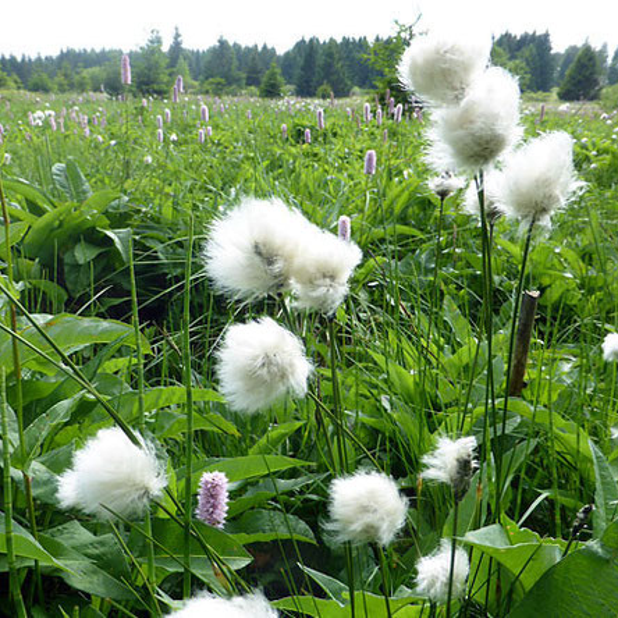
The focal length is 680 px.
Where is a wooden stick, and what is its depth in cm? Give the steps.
Position in the image: (522, 341)
Endpoints: (514, 395), (532, 290)
Size in the image = √((532 - 514)² + (395 - 290)²) = 107 px
True size ≈ 7.3 cm
Distance = focal length × true size / size in the image = 680 × 7.3 / 107 = 46.4 cm
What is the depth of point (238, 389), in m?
0.284
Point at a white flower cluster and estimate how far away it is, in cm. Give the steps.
Position in the image: (487, 130)
Endpoints: (416, 41), (551, 213)
Size in the image = √((551 - 416)² + (213 - 41)²) = 219 px
True size ≈ 9.3 cm
Distance = focal length × true size / size in the image = 680 × 9.3 / 219 = 28.9 cm
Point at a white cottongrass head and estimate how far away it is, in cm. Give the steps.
Position in the image: (113, 476)
Endpoints: (59, 489), (163, 464)
Size in the image = √((163 - 59)² + (489 - 464)²) = 107 px
True size ≈ 4.1 cm
Distance = focal length × true size / size in the image = 680 × 4.1 / 107 = 26.1 cm
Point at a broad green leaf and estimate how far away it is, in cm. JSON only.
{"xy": [59, 333], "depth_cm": 49.8}
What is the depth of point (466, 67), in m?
0.286
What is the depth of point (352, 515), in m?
0.265
